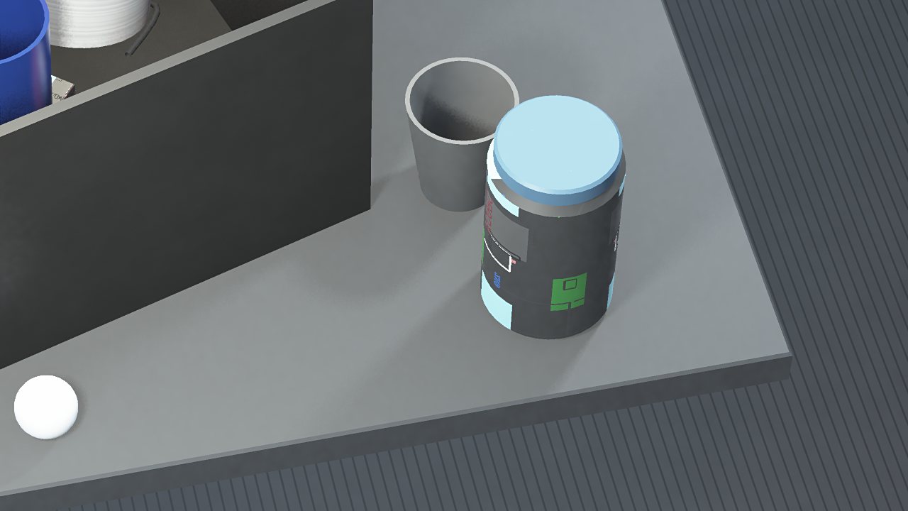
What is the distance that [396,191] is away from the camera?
221.4 cm

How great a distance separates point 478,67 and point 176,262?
236 millimetres

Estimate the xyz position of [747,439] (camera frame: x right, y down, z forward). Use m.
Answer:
(0.275, 0.173, 3.111)

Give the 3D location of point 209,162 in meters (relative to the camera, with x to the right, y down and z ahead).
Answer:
(-0.153, -0.058, 2.074)

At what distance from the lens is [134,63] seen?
227.3cm

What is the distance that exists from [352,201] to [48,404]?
0.260 meters

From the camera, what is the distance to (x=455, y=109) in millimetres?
2205

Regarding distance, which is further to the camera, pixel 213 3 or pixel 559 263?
pixel 213 3

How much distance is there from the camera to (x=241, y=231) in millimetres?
2145

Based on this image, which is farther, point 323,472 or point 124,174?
point 323,472

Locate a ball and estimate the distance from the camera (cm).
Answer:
(46, 407), 205.5 cm

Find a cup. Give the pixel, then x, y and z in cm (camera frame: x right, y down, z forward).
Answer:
(456, 128), at (0.2, -8.5, 221.7)

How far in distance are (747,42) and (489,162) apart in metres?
1.395

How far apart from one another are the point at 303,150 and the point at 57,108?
0.208 meters

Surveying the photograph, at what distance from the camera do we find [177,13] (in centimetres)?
230.2

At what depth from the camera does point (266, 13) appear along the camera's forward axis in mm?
2211

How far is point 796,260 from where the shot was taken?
3.244m

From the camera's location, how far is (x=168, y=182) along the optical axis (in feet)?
6.777

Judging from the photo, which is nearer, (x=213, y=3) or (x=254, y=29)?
(x=254, y=29)
